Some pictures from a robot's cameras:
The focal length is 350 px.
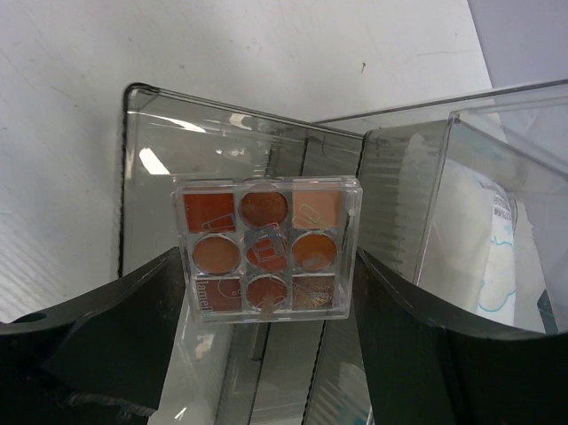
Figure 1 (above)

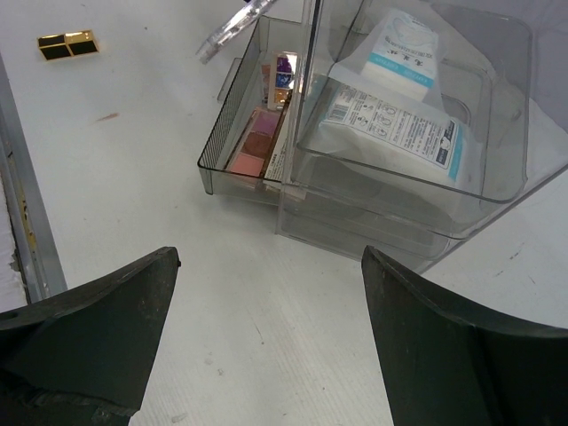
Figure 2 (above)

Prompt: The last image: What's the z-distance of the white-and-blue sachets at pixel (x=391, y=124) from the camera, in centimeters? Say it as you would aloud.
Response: twenty-nine centimetres

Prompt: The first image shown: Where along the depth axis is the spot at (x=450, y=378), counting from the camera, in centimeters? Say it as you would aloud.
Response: six centimetres

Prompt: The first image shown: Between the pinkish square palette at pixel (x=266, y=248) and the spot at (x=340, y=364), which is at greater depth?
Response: the spot at (x=340, y=364)

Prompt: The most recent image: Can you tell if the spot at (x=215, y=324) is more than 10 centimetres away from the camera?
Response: yes

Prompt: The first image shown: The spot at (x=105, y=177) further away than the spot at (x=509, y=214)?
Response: yes

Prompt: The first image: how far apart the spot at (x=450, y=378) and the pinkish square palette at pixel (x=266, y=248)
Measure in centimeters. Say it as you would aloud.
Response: eight centimetres

